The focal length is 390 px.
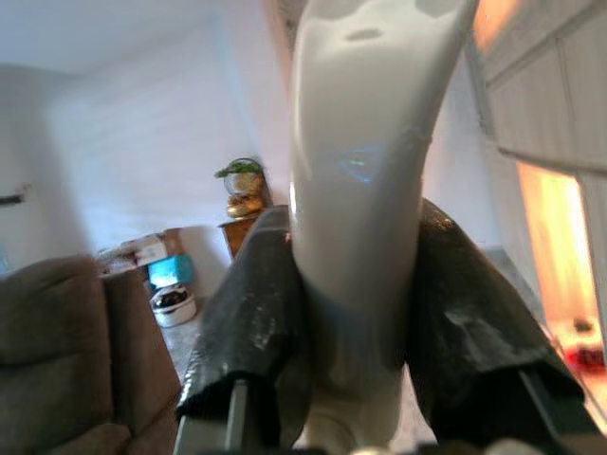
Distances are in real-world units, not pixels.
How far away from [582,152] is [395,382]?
1056 millimetres

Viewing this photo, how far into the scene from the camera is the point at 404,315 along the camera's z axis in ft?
0.21

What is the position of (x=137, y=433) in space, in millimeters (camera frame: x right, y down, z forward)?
(-396, 495, 880)

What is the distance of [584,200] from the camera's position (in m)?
0.93

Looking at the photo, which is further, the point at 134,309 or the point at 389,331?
the point at 134,309

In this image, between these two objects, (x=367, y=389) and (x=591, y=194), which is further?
(x=591, y=194)

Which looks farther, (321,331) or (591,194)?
(591,194)

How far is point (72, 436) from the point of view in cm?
81.4

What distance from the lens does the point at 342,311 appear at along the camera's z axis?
6.2 cm

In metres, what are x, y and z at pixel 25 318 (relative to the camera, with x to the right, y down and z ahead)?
(-0.624, 0.216, 0.835)

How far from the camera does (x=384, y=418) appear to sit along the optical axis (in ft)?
0.24

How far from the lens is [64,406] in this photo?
81.3 cm

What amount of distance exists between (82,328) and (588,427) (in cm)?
98.1

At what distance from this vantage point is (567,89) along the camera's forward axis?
954mm

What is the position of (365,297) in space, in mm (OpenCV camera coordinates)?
(9, 12, 61)

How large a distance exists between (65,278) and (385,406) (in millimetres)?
978

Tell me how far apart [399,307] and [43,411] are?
102.3cm

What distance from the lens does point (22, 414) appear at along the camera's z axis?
0.81m

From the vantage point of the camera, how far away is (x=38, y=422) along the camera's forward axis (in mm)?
805

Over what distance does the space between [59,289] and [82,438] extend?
1.057 feet
